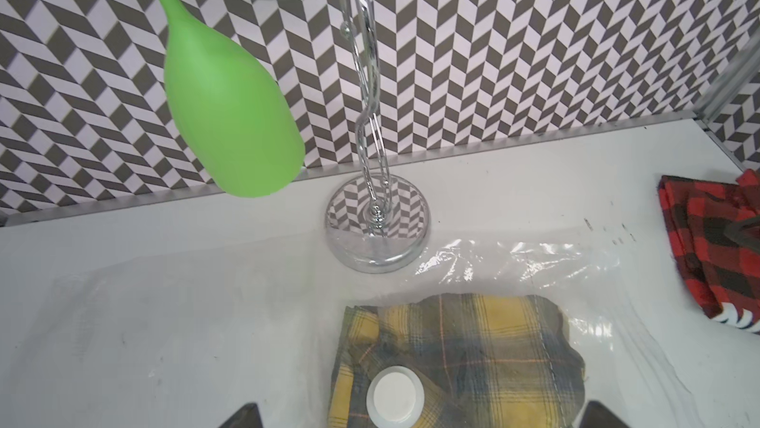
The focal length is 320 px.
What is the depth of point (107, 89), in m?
0.35
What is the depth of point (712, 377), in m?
0.36
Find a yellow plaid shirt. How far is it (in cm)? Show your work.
Pixel: (487, 351)
Edges: (332, 394), (583, 392)
Size in pixels = sqrt((583 - 332)**2 + (394 - 392)**2) = 251 px
Physical size ~ 22.5 cm
Distance from the camera = focal length * physical size / size in pixels = 320 * 22.5 / 251 = 28.7 cm
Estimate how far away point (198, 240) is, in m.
0.44
